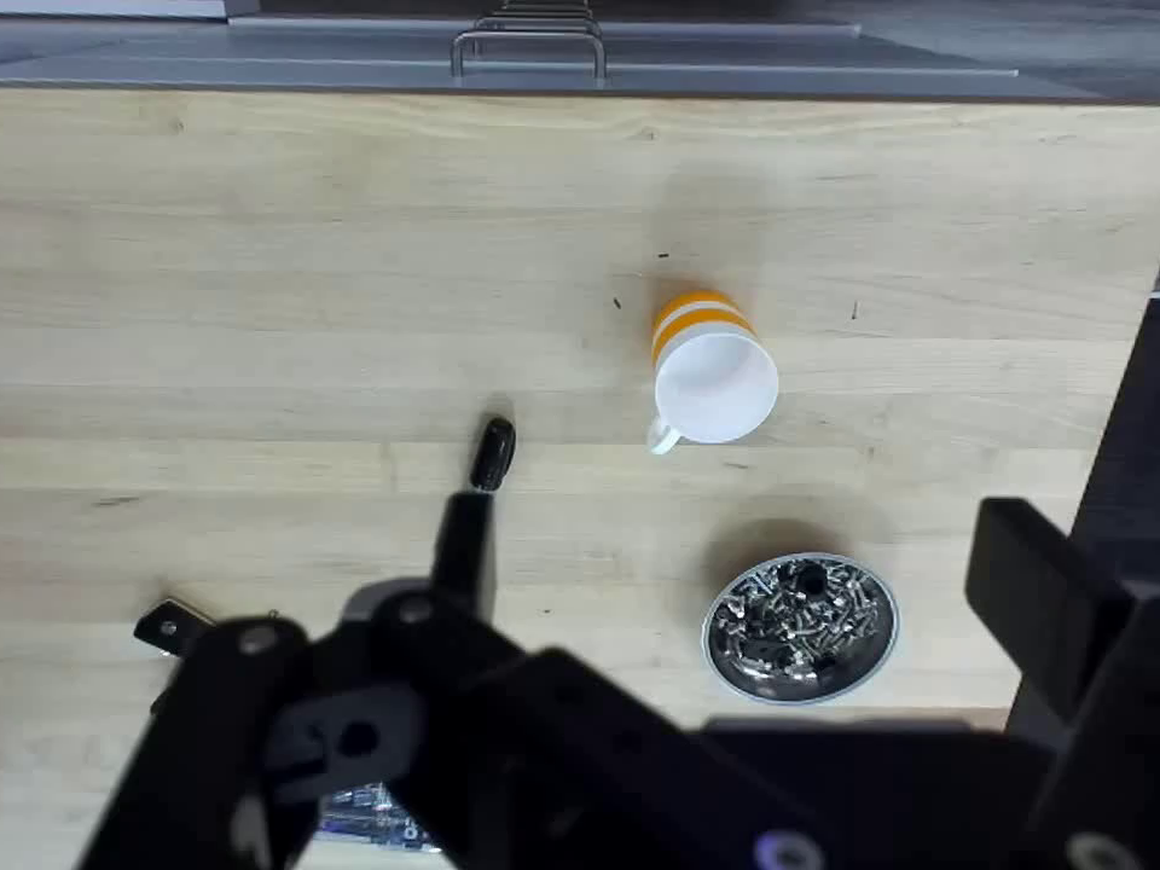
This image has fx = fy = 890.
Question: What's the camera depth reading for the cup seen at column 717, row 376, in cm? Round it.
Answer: ~53 centimetres

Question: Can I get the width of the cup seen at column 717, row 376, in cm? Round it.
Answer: ~7 centimetres

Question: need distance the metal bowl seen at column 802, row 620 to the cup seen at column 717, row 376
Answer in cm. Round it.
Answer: ~25 centimetres

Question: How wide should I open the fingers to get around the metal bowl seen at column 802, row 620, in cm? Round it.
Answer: ~15 centimetres

